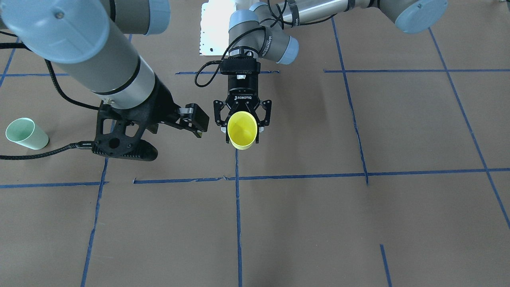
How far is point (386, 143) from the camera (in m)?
0.91
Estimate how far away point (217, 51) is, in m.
1.01
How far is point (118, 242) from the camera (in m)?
0.75
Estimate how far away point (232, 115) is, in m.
0.65
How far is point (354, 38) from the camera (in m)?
1.09
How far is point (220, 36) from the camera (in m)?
1.04
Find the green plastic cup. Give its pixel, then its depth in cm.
(27, 132), 82.1 cm
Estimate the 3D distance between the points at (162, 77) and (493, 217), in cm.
114.3
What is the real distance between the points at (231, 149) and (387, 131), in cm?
52.3
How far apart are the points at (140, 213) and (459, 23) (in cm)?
141.9
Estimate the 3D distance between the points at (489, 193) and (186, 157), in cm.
94.2
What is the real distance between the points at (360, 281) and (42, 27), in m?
0.82
